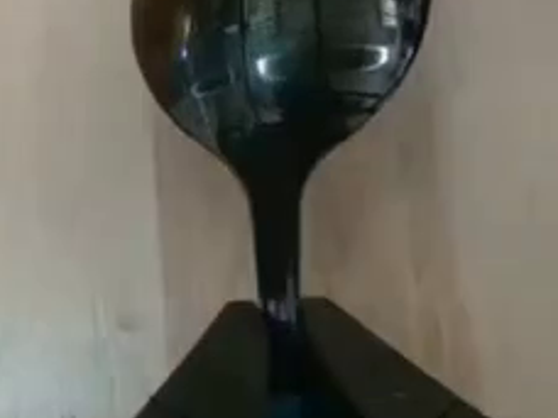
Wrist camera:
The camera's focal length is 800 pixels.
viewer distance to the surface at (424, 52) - 13.9 cm.
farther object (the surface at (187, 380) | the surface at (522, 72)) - The surface at (522, 72).
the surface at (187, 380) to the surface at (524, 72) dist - 8.8 cm.
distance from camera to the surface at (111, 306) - 12.7 cm.
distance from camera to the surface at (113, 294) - 12.8 cm.
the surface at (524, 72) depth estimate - 13.8 cm.
